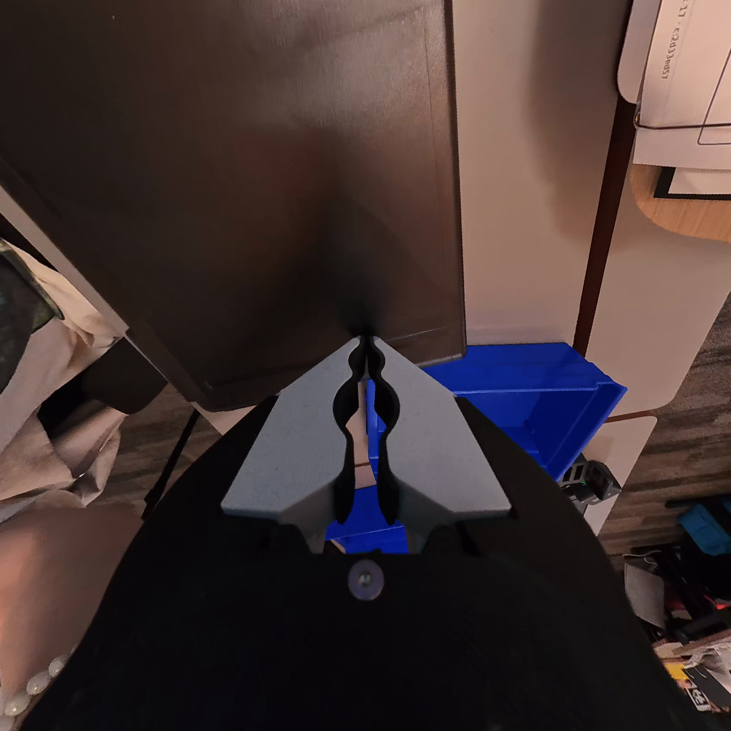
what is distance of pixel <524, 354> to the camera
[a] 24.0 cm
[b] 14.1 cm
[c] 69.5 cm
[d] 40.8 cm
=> [d]
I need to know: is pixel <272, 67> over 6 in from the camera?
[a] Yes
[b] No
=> [b]
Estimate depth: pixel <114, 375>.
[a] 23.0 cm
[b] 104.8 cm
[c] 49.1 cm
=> [c]
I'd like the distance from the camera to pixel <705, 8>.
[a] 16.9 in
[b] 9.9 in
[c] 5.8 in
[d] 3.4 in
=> [c]
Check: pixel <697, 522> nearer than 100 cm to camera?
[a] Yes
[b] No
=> [b]
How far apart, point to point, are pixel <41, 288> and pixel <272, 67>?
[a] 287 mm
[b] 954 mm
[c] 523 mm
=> [c]
